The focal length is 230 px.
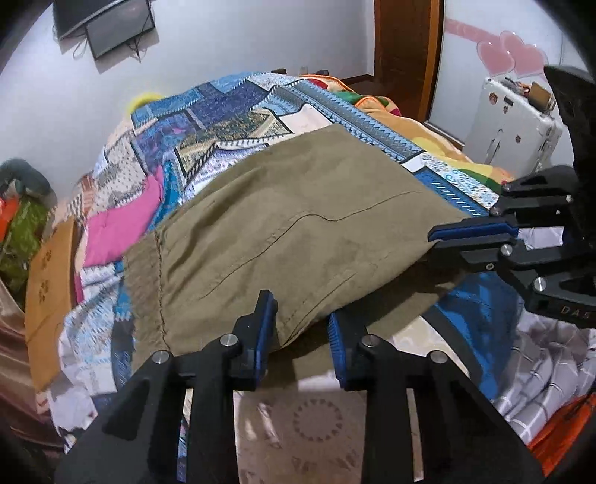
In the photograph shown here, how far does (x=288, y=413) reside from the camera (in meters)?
0.110

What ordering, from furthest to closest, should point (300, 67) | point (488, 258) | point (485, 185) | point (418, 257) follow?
1. point (300, 67)
2. point (485, 185)
3. point (418, 257)
4. point (488, 258)

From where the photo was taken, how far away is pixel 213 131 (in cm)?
38.6

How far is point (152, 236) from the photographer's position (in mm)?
207

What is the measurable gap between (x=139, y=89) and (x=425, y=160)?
1.557 metres

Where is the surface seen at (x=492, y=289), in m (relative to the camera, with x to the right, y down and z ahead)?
(0.165, 0.043, 0.140)

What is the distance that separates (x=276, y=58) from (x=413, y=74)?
122.6cm

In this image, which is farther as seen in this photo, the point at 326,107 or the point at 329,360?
the point at 326,107

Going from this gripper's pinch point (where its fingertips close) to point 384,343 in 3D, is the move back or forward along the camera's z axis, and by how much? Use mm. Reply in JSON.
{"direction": "back", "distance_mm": 59}

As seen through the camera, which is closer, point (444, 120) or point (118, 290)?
point (118, 290)

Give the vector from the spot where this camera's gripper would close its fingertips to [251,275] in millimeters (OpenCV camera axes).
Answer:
(-32, -10, 22)

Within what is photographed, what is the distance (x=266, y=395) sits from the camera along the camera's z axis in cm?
12.0

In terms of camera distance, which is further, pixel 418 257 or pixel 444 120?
pixel 444 120

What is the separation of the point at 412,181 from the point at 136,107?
158.4cm

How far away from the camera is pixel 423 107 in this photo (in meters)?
1.130

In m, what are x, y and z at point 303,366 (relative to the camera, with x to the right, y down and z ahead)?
(0.002, 0.078, 0.125)

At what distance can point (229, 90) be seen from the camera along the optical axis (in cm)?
58.2

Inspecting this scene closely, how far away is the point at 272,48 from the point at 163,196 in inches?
64.21

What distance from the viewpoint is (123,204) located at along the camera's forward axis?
43.0 cm

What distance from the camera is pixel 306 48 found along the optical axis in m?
1.397

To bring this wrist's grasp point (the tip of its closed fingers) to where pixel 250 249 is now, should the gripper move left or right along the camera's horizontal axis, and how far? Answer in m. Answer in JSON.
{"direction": "left", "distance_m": 0.037}

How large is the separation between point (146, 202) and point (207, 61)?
134.0cm

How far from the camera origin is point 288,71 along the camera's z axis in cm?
148.6

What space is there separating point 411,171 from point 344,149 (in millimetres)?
126

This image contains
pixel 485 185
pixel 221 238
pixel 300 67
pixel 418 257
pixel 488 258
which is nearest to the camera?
pixel 488 258

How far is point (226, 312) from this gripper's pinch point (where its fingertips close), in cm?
5.0

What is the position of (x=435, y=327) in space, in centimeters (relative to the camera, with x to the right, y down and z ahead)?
(9.2, 5.9, 12.7)
